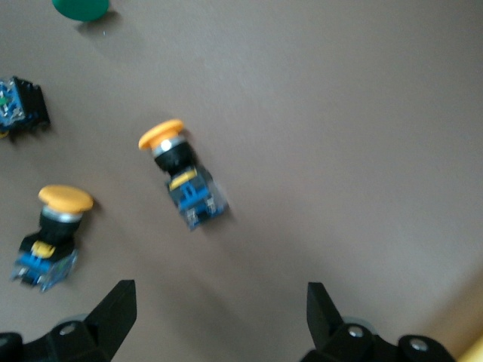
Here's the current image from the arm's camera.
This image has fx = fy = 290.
Along its own axes, the gripper should go toward the yellow buttons located at (x=52, y=233) by 13.8 cm left and 1.2 cm up.
Moving straight along its axis, the tool tip reaches the level of the yellow buttons located at (x=52, y=233) after 6.6 cm.
